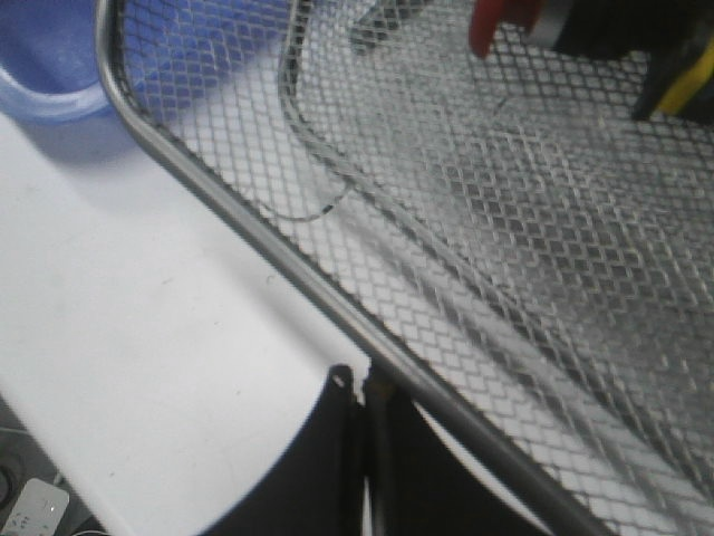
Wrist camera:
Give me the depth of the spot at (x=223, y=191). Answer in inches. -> 4.6 in
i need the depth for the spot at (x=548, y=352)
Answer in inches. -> 7.7 in
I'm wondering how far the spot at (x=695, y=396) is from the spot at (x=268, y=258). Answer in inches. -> 6.3 in
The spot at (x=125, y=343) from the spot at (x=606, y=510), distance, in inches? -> 6.9 in
